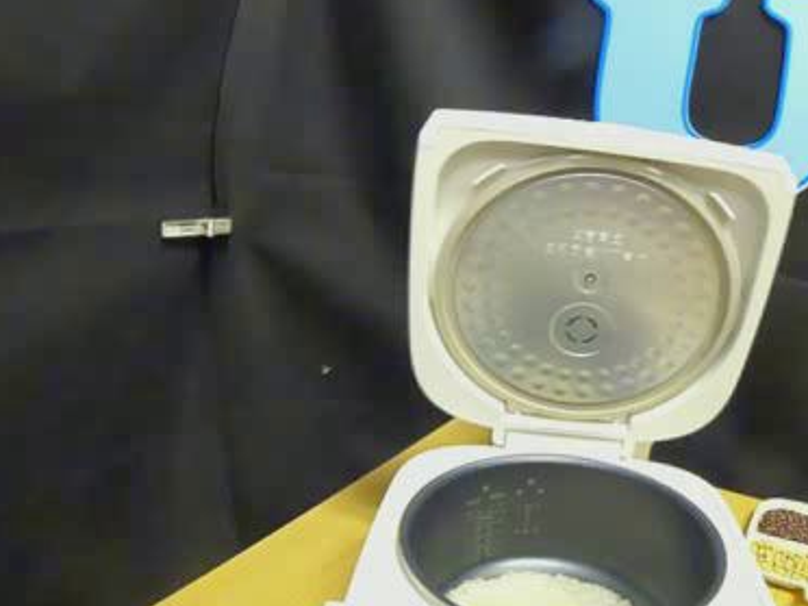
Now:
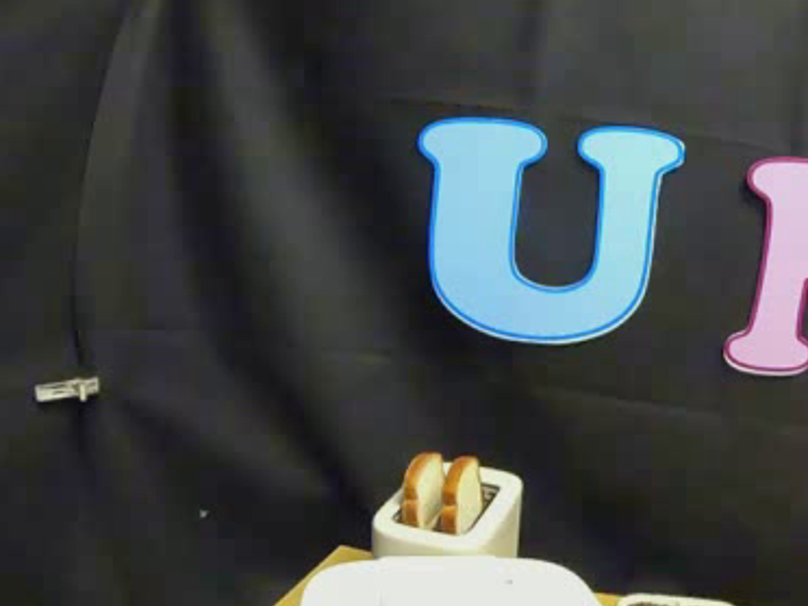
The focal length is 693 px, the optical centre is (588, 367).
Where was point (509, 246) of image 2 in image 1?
[684, 98]
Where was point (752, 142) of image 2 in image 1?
out of view
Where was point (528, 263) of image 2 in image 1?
[704, 118]
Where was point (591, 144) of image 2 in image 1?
[779, 1]
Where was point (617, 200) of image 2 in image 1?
[805, 60]
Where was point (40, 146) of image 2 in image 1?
out of view
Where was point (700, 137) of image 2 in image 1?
out of view
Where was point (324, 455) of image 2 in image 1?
hidden
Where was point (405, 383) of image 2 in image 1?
hidden
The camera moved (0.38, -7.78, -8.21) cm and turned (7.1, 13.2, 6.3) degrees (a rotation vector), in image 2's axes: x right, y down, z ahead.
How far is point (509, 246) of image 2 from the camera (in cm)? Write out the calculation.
Match in image 1: (684, 98)
Lens distortion: too large to triangulate
Depth by eye ~ 85.3 cm
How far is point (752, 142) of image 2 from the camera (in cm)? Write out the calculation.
Match in image 1: out of view, so can't triangulate
Depth by eye ~ 80.4 cm
